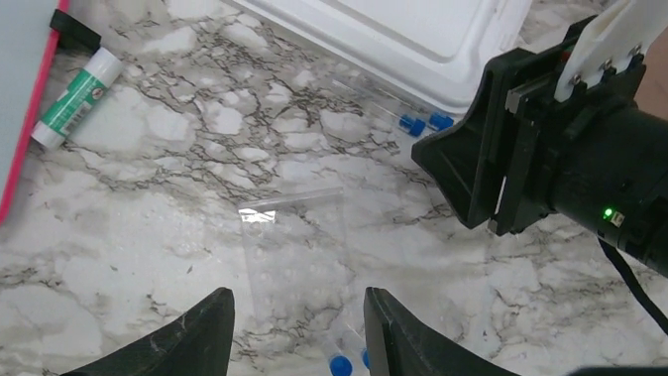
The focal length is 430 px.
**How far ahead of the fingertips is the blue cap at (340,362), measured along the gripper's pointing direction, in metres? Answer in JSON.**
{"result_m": 0.027}

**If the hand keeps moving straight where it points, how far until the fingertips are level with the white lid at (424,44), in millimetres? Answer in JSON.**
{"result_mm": 253}

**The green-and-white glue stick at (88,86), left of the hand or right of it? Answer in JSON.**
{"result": "left"}

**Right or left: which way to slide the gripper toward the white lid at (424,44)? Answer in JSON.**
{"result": "right"}

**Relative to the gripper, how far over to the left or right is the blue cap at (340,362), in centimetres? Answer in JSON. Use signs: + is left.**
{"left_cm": -1.8}

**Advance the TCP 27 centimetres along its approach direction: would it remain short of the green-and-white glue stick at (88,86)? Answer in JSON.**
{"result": false}

